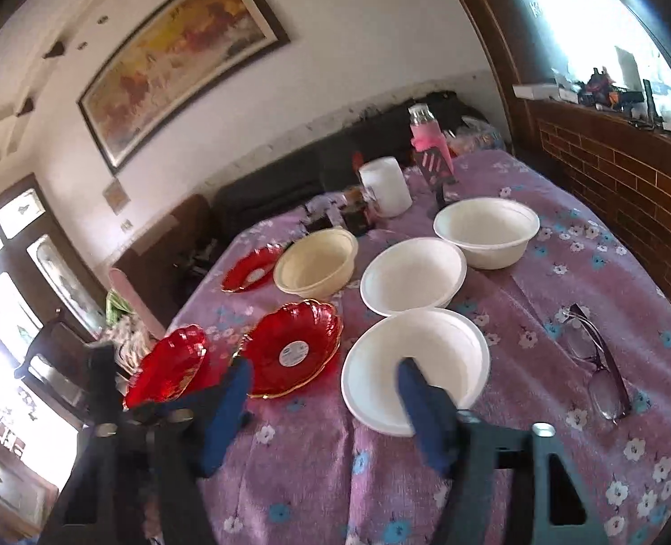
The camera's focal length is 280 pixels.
Operator: How much distance separates the camera from point x=349, y=316?
Robot: 0.37 m
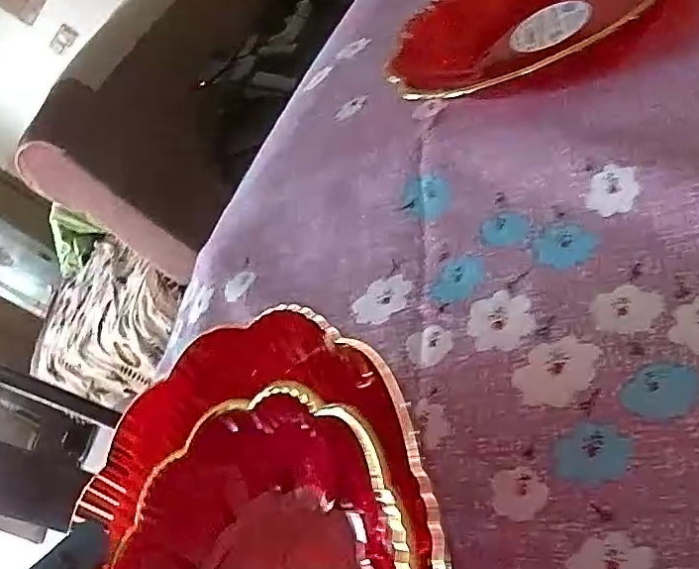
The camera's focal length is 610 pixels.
Operator: How much distance separates the camera from point x=51, y=156?
Robot: 1.14 m
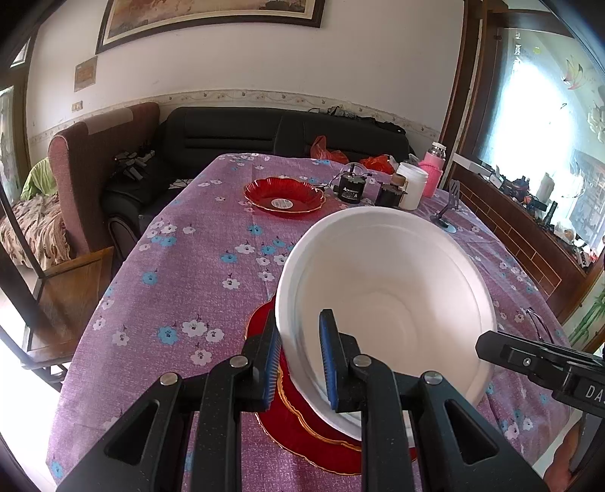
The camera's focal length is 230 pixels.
Operator: How much distance separates the camera from point x=225, y=297?
Robot: 0.26 m
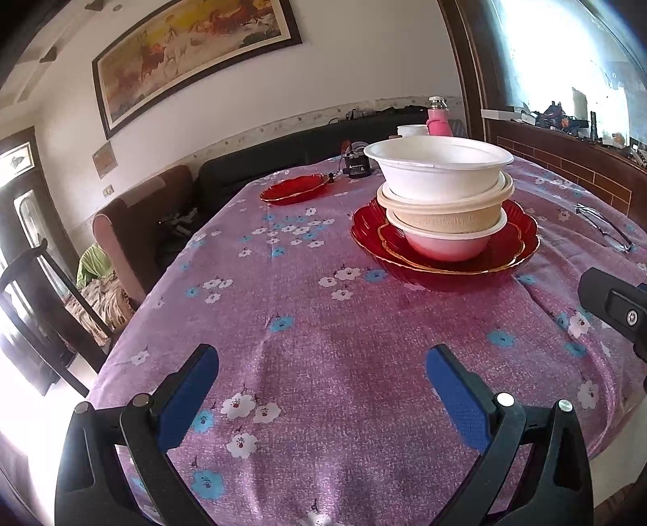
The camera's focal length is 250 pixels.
Operator: How much distance separates the camera from point x=501, y=397?
Robot: 0.06 m
